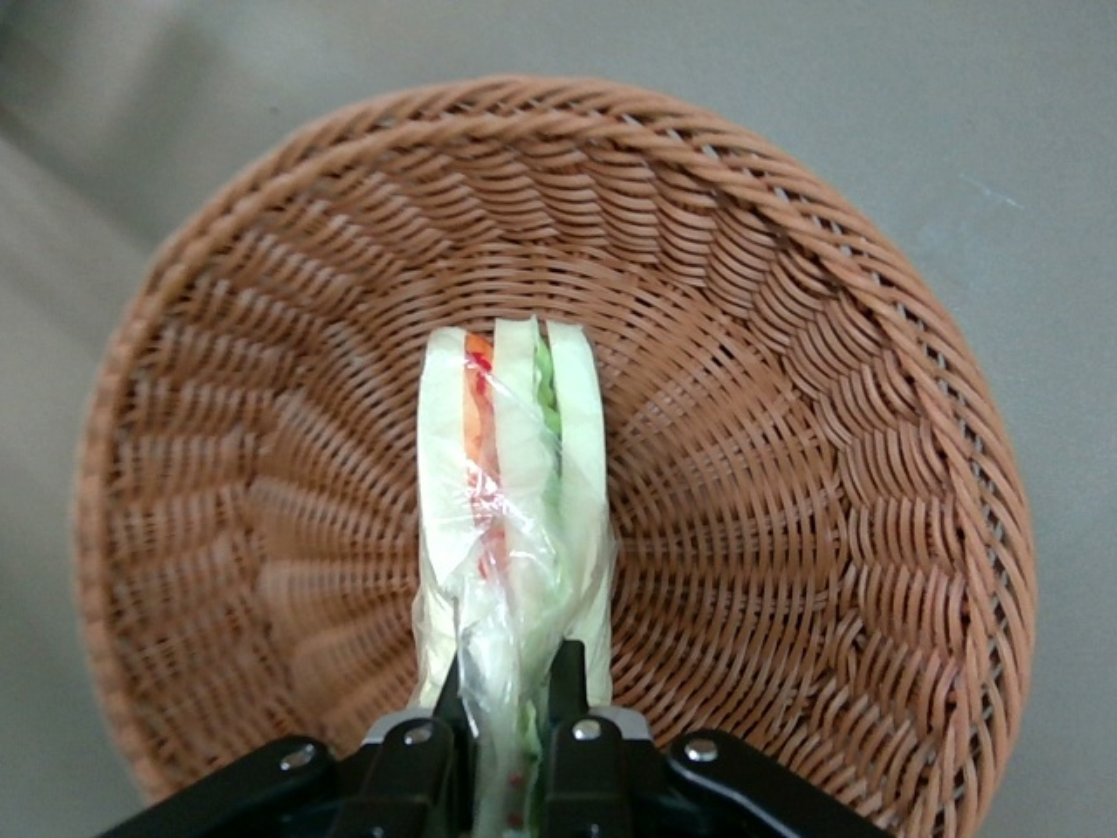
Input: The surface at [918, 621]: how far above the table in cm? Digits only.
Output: 4.2
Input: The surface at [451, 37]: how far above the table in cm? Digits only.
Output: 0.0
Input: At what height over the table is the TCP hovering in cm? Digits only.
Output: 9.4
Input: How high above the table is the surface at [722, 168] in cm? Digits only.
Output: 6.1
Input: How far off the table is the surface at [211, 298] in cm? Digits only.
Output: 4.8
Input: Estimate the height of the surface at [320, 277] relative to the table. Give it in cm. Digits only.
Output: 3.0
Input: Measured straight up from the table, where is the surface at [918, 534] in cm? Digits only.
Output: 4.3
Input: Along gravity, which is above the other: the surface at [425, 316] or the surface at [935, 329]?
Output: surface at [935, 329]
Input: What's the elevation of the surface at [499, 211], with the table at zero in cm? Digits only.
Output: 2.9
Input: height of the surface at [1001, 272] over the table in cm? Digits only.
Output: 0.0
